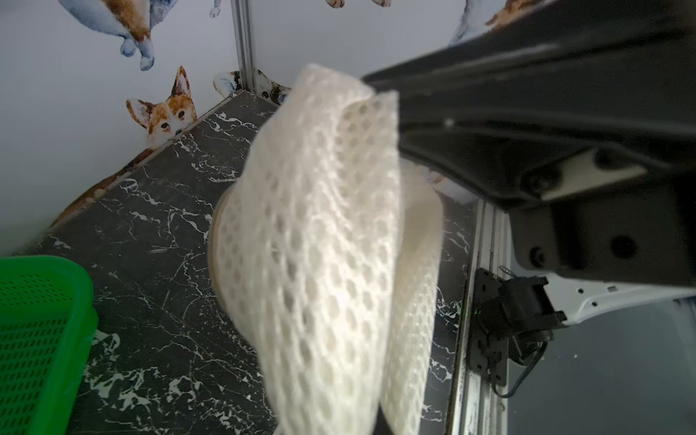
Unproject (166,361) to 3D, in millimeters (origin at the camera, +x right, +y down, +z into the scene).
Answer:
(-250, 201, 350)

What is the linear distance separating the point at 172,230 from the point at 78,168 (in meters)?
0.185

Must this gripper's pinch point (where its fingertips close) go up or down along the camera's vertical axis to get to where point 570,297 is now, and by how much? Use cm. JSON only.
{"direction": "down", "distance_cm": 5.9}

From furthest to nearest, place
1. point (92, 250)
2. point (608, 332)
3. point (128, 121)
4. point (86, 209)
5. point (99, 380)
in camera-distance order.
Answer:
point (608, 332) > point (128, 121) > point (86, 209) > point (92, 250) > point (99, 380)

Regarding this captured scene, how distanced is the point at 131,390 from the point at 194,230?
0.233 metres

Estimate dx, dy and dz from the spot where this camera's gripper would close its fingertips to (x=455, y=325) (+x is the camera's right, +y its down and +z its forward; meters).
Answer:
(0.222, 0.153, 0.373)

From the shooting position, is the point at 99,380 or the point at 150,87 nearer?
the point at 99,380

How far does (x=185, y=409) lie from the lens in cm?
32.8

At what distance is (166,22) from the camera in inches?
18.21

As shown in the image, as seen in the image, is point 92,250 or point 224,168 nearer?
point 92,250

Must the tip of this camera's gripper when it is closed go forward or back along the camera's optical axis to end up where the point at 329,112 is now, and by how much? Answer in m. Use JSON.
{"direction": "back", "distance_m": 0.044}

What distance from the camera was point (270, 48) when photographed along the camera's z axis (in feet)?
2.096

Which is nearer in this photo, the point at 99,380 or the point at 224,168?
the point at 99,380

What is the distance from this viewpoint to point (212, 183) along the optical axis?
0.515m

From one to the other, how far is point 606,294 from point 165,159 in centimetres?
76.7

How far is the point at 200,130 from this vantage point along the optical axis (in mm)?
584

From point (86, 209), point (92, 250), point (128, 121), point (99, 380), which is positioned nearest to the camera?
point (99, 380)

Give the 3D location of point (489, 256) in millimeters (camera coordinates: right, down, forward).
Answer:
(350, 96, 568)

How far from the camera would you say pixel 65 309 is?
34.6 cm

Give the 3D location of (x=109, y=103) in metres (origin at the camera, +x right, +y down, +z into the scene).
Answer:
(-0.409, -0.182, 0.431)

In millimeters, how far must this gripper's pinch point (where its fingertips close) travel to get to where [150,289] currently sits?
431

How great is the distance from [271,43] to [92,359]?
2.249ft

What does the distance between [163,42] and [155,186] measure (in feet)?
0.861

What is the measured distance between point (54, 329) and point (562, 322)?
712 mm

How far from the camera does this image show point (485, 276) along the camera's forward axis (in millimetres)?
523

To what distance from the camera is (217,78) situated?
2.063 ft

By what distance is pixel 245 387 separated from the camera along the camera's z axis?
68 millimetres
